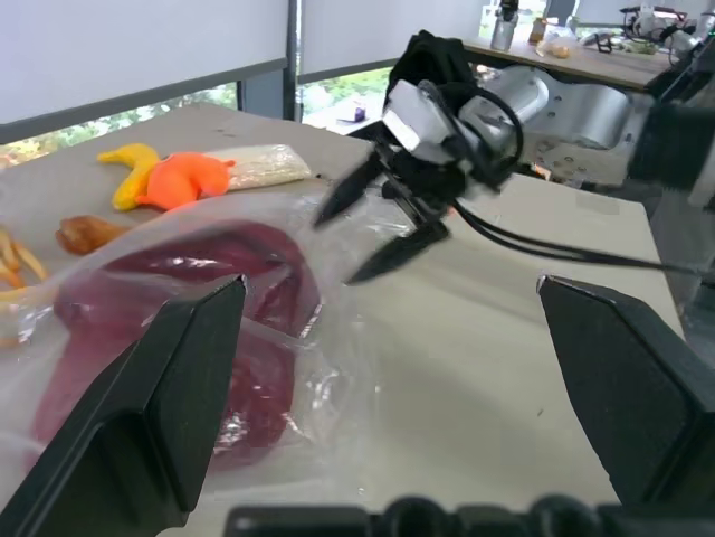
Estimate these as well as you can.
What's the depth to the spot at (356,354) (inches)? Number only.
12.2
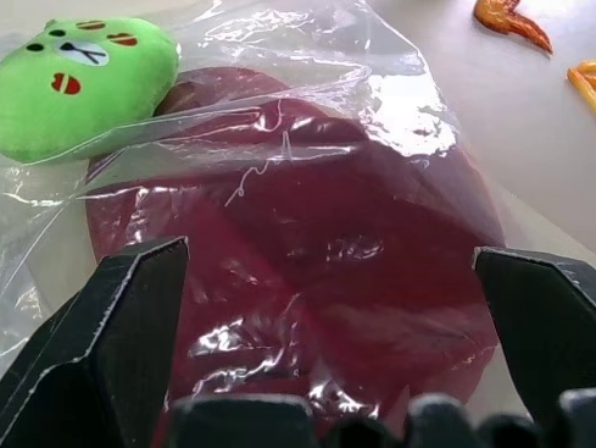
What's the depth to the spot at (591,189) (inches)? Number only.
9.2
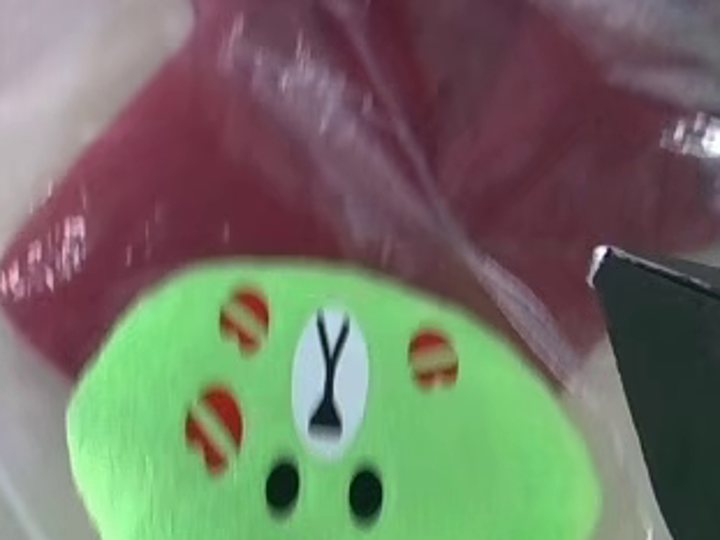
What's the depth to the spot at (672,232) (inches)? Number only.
8.8
